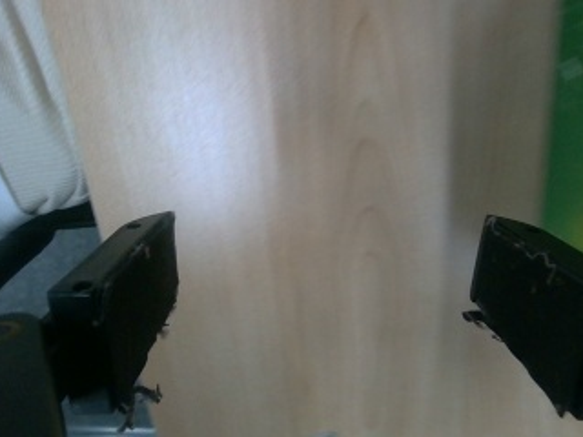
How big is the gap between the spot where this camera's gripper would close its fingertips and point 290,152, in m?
0.068

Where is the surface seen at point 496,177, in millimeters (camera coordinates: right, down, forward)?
(87, -17, 169)

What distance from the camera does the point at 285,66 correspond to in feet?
0.520

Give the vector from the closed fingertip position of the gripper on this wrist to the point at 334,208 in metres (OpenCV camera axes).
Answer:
(0.012, -0.011, 0.065)

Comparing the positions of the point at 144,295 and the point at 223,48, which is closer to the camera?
the point at 144,295

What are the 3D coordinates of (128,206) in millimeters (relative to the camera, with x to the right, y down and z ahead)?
(-76, -5, 182)

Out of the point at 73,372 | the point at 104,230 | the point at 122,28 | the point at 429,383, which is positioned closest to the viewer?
the point at 73,372

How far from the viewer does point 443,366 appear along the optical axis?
0.204 metres

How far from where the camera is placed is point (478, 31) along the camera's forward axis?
15.1 cm

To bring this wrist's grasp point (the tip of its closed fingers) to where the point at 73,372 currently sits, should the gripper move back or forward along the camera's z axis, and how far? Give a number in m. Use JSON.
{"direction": "back", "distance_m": 0.046}

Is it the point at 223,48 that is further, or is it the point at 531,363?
the point at 223,48

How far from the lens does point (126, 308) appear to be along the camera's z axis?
7.3 centimetres

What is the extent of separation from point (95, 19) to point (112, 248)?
4.84 inches

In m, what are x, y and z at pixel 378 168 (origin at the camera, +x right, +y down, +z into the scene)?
(0.037, -0.021, 0.171)

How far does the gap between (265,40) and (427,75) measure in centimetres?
6.6

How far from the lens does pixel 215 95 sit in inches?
6.44

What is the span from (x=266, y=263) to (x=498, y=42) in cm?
13.2

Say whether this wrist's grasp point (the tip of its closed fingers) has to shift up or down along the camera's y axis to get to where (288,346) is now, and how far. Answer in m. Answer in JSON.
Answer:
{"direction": "down", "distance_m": 0.060}

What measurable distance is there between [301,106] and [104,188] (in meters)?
0.097

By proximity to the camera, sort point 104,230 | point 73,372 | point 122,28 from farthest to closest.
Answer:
point 104,230 > point 122,28 > point 73,372

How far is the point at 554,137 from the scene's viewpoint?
0.533 feet

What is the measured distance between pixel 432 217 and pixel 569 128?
6.3 cm

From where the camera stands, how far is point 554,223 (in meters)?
0.175

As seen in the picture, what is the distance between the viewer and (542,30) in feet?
0.491

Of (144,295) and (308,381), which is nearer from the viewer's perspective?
(144,295)

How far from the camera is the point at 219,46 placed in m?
0.157

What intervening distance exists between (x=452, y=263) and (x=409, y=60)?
0.301 feet
